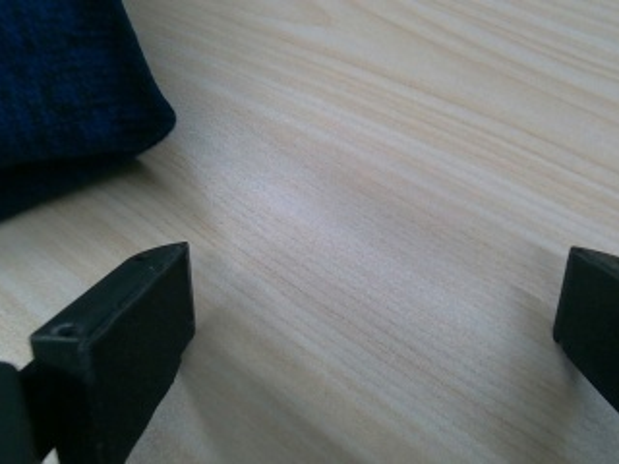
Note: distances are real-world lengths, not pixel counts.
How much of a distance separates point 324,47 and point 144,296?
117 millimetres

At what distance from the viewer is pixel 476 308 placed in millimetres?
104

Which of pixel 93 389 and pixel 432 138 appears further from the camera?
pixel 432 138

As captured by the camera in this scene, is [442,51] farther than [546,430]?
Yes

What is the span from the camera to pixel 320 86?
5.55 inches

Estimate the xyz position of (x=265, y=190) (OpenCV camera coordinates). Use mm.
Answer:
(-12, -12, 122)

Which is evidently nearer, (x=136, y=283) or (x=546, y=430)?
(x=136, y=283)

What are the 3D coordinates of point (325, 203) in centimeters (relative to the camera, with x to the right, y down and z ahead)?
(0.5, -0.8, 11.9)

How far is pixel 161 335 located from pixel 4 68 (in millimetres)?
98

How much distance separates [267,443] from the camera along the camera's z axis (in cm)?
9.2

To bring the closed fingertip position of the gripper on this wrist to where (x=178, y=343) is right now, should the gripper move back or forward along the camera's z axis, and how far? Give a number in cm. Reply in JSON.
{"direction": "back", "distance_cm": 3.0}

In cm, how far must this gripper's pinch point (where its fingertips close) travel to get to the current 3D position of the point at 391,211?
1.6

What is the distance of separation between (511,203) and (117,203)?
0.369 feet

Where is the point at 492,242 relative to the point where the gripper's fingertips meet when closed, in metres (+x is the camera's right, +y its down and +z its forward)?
(0.035, -0.004, 0.000)

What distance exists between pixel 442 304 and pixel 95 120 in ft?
0.353

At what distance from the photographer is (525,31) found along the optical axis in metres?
0.150

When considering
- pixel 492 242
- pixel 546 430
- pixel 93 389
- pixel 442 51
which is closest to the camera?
pixel 93 389

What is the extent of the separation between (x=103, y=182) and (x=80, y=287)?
0.106ft

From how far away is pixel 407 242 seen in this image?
0.113 metres

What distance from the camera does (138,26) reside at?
0.158m

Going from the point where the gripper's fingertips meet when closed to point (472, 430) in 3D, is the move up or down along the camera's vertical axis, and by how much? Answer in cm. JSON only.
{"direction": "down", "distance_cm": 3.8}

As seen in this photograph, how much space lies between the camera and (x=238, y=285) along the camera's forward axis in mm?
110

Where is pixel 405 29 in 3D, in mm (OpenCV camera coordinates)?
(35, -75, 153)

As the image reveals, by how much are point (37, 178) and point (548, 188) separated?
0.150m

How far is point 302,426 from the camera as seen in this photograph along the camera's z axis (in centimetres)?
9.3

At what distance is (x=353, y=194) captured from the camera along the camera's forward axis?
0.121m

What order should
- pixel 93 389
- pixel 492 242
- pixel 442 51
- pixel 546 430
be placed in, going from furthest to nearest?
pixel 442 51, pixel 492 242, pixel 546 430, pixel 93 389
